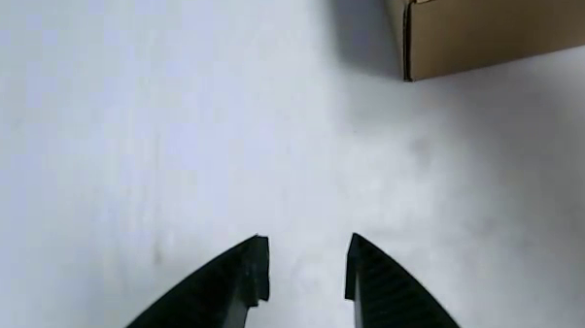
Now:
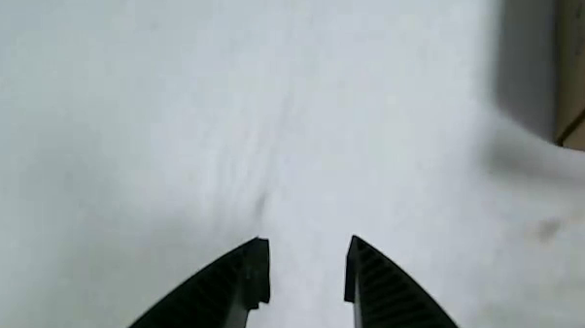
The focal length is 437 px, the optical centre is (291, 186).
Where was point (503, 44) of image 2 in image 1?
[335, 7]
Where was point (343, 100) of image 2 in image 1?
[209, 117]
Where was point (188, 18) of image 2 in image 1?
[50, 99]
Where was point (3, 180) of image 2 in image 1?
out of view
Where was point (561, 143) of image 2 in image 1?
[408, 77]
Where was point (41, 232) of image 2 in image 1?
out of view
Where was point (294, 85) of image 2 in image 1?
[162, 121]
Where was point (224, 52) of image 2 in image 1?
[91, 116]
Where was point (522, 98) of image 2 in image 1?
[365, 50]
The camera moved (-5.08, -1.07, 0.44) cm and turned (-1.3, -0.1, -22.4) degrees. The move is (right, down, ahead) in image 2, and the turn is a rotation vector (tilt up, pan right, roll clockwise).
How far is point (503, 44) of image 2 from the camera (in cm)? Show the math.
Same point in image 1: (335, 7)
Lens distortion: small
Corrected for the turn = (335, 7) rotated by (1.3, 0.1, 22.4) degrees = (404, 26)
Parallax in x = 404 - 503 = -99 px
Pixels from centre = 404 - 291 = 113 px
Depth = (focal length * move right - pixels from centre * move ahead) / parallax = (437 * (-5.08) - 113 * 0.44) / (-99) = (-2219.96 - 49.72) / (-99) = -2269.68 / (-99) = 22.9 cm
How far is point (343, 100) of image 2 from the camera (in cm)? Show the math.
Same point in image 1: (209, 117)
Lens distortion: small
Corrected for the turn = (209, 117) rotated by (1.3, 0.1, 22.4) degrees = (244, 81)
Parallax in x = 244 - 343 = -99 px
Pixels from centre = 244 - 291 = -47 px
Depth = (focal length * move right - pixels from centre * move ahead) / parallax = (437 * (-5.08) - (-47) * 0.44) / (-99) = (-2219.96 - (-20.68)) / (-99) = -2199.28 / (-99) = 22.2 cm
